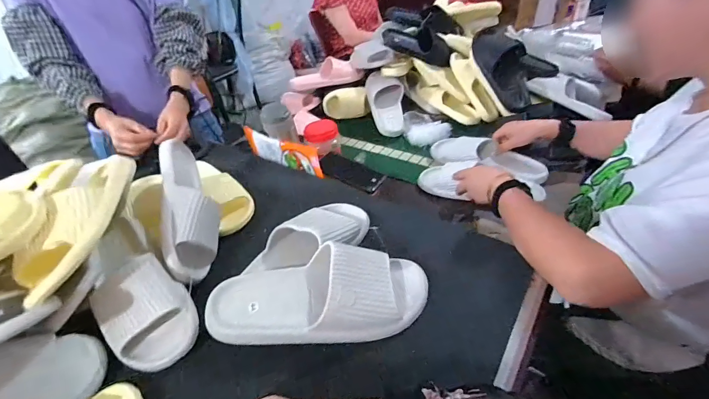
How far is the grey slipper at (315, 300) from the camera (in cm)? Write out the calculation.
Opposite edges: (208, 297), (428, 293)
Physical size across the line of sight: about 28.4 cm
Apparent size = sqrt((428 - 208)^2 + (297 - 293)^2) = 220 px
Focal length: about 340 px
Distance = focal length * physical size / apparent size = 340 * 28.4 / 220 = 43.9 cm
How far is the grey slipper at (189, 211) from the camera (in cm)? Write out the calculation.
Opposite edges: (182, 141), (185, 283)
Physical size across the line of sight: about 23.4 cm
Apparent size = sqrt((185 - 182)^2 + (283 - 141)^2) = 142 px
Distance = focal length * physical size / apparent size = 340 * 23.4 / 142 = 56.0 cm
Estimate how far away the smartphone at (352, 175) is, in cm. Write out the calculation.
Opposite edges: (319, 160), (381, 184)
Physical size across the line of sight: about 15.6 cm
Apparent size = sqrt((381 - 319)^2 + (184 - 160)^2) = 66 px
Distance = focal length * physical size / apparent size = 340 * 15.6 / 66 = 80.4 cm
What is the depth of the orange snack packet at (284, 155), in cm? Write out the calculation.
Opposite edges: (243, 127), (324, 176)
Physical size across the line of sight: about 22.5 cm
Apparent size = sqrt((324 - 243)^2 + (176 - 127)^2) = 95 px
Distance = focal length * physical size / apparent size = 340 * 22.5 / 95 = 80.5 cm
